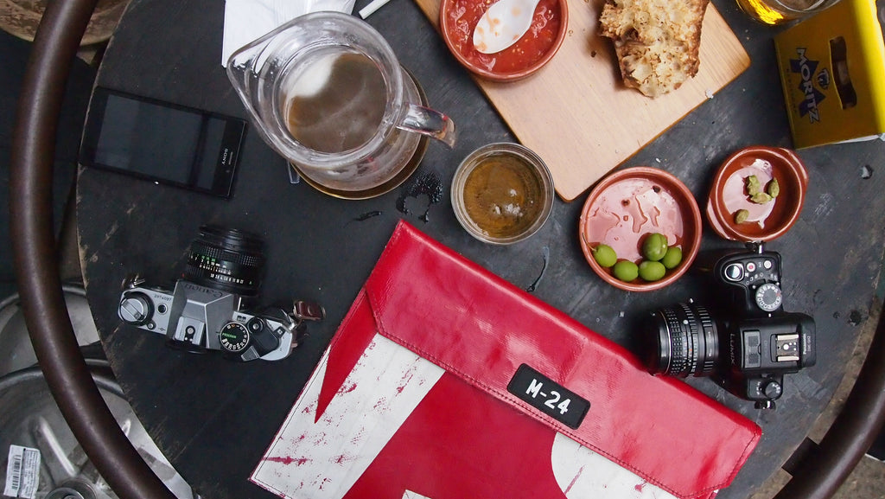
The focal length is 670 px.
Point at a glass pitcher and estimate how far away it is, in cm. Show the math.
Position in the image: (335, 102)
Edges: (247, 45), (450, 146)
Apparent span = √((450 - 247)² + (146 - 45)²) = 227 px
Physical span ≈ 17.2 cm
Distance = focal length · physical span / apparent span = 670 · 17.2 / 227 = 50.8 cm
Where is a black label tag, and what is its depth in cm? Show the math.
Position in the image: (548, 396)
Edges: (513, 376), (583, 417)
Apparent span = √((583 - 513)² + (417 - 376)²) = 81 px
Physical span ≈ 6.9 cm
Distance = focal length · physical span / apparent span = 670 · 6.9 / 81 = 57.1 cm
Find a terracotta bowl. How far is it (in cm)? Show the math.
Position in the image: (639, 219)
Edges: (580, 226), (700, 215)
Apparent span = √((700 - 580)² + (226 - 215)²) = 121 px
Physical span ≈ 10.3 cm
Distance = focal length · physical span / apparent span = 670 · 10.3 / 121 = 57.0 cm
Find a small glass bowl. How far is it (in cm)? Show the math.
Position in the image: (502, 193)
Edges: (455, 216), (549, 170)
Apparent span = √((549 - 455)² + (216 - 170)²) = 105 px
Physical span ≈ 8.8 cm
Distance = focal length · physical span / apparent span = 670 · 8.8 / 105 = 56.2 cm
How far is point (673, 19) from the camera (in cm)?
54.2
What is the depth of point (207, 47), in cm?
57.8
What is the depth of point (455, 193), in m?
0.56
